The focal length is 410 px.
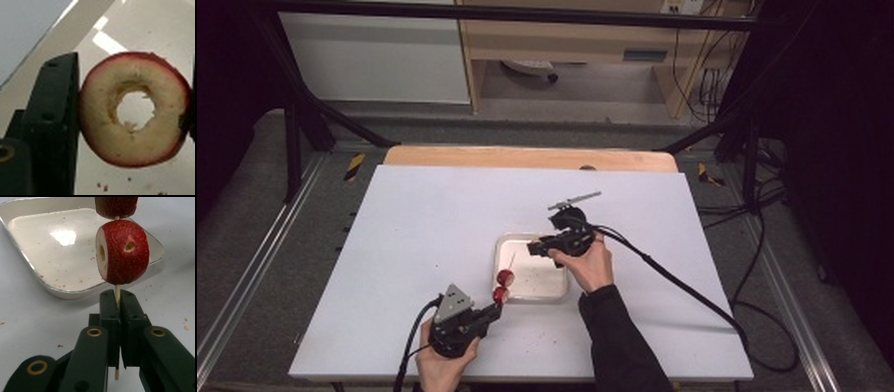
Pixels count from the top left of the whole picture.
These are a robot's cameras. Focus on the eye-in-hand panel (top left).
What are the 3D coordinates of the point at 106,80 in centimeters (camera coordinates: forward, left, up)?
(8.5, -0.2, 0.4)

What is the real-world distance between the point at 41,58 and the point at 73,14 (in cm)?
2.8

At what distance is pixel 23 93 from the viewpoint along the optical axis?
0.683ft

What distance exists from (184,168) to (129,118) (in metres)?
0.034

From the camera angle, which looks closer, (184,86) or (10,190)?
(10,190)

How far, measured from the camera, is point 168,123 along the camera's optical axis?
0.083 m

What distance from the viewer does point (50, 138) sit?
2.77 inches

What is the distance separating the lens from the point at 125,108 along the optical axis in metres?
0.191

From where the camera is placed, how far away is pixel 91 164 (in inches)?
7.44

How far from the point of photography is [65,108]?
7.5 cm

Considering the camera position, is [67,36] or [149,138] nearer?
[149,138]

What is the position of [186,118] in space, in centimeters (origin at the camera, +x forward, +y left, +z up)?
(8.5, -1.9, -0.4)

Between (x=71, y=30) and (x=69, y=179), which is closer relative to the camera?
(x=69, y=179)

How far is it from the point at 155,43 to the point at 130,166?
119mm

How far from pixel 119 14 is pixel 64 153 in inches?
5.83

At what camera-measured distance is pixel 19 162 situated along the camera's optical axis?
6.6 centimetres

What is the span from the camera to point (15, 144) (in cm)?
7.1
